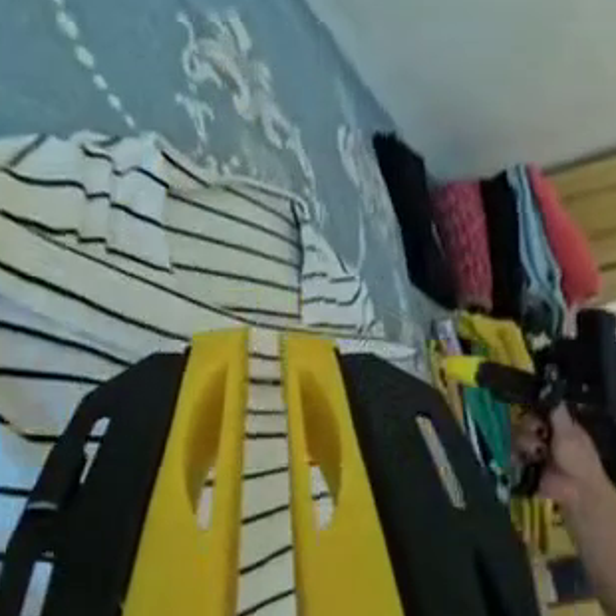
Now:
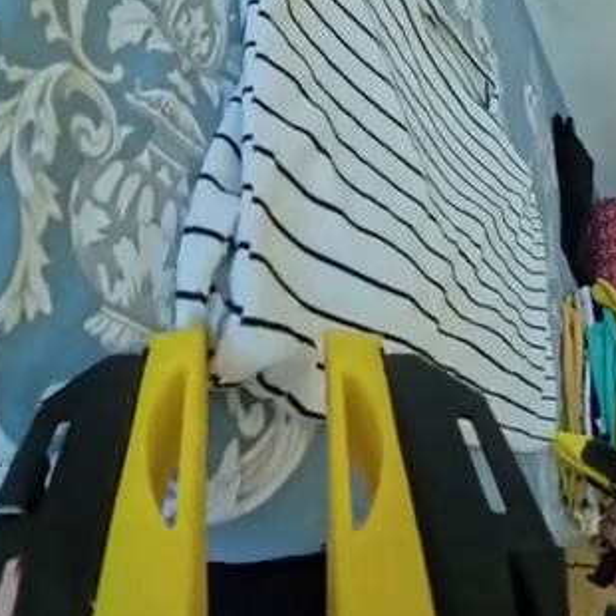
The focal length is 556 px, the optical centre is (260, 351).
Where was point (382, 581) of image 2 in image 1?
moved
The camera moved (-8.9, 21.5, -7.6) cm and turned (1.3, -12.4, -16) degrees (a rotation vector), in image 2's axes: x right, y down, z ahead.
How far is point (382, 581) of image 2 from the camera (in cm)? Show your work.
In image 1: it moved, so can't triangulate
Depth by eye: about 7.1 cm
